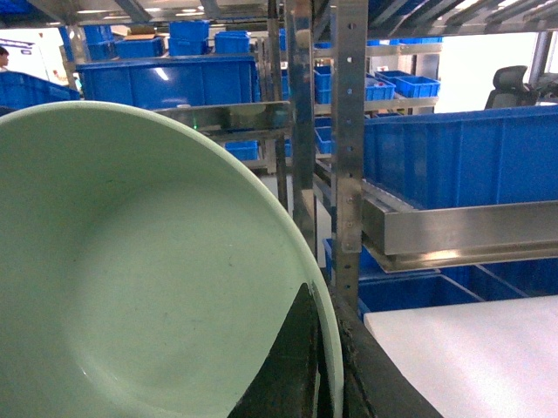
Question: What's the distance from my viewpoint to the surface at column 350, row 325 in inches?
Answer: 3.0 inches

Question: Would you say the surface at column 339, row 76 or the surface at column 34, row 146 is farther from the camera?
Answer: The surface at column 339, row 76

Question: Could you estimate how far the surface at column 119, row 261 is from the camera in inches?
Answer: 4.9 inches

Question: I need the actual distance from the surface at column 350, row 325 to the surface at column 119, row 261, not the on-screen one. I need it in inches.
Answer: 3.5 inches

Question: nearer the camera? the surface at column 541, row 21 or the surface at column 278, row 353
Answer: The surface at column 278, row 353

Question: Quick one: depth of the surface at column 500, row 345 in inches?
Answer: 22.5 inches

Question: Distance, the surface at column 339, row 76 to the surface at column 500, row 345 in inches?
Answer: 20.6 inches

